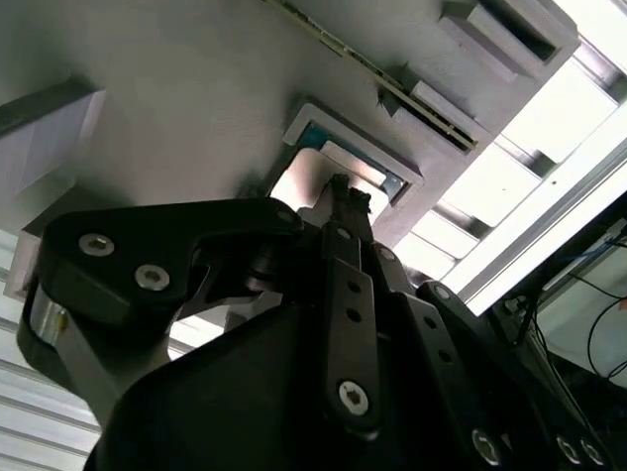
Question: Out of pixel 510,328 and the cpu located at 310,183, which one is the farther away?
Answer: pixel 510,328

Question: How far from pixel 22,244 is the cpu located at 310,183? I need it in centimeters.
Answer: around 11.0 centimeters

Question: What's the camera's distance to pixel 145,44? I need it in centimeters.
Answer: around 14.3 centimeters

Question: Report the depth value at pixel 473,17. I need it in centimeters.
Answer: around 11.7 centimeters

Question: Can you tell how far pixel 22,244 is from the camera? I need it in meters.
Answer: around 0.143 meters

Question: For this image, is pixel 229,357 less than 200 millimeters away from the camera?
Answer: yes

